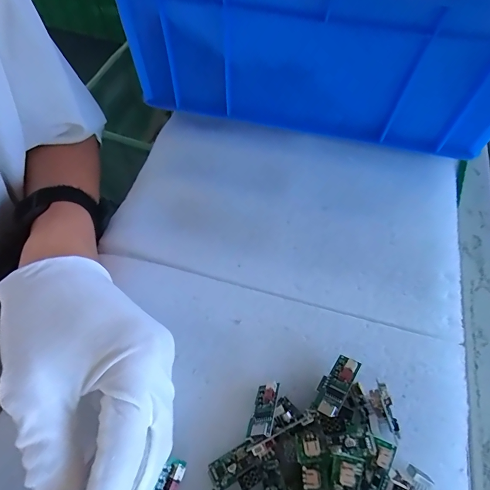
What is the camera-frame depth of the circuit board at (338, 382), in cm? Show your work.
Edges: (348, 357), (322, 414)
Physical size across the view ≈ 3.7 cm
Size in the image = √((348 − 322)² + (414 − 357)²) = 63 px
Focal length ≈ 330 px
Distance from the camera = focal length × physical size ÷ size in the image = 330 × 3.7 ÷ 63 = 19.4 cm
